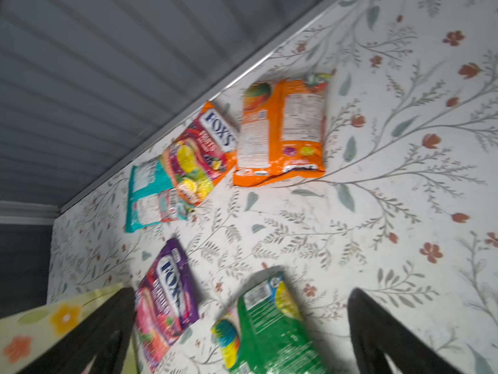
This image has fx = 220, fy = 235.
For the TCP to aim directly at the purple packet at [165, 303], the required in-plane correction is 0.113 m left and 0.229 m down.
Pointing the fingers straight at the orange packet at [283, 122] calls for a shift of 0.059 m right and 0.019 m up.
The forward offset of the yellow-green snack packet at [259, 331] from the gripper's fingertips along the approach axis is 0.084 m.
The up/down move of the end effector in its own frame that lines it up with the yellow-green snack packet at [259, 331] is 0.172 m down.
The side-to-side move that centers the gripper on the teal packet at [157, 204] is 0.151 m left.
The approach-axis offset between the TCP and the orange packet at [283, 122] is 0.222 m.
The remaining forward travel before the fingers are even with the purple packet at [165, 303] is 0.155 m.
The lateral shift required before the jaws line up with the yellow-green snack packet at [259, 331] is 0.024 m right.
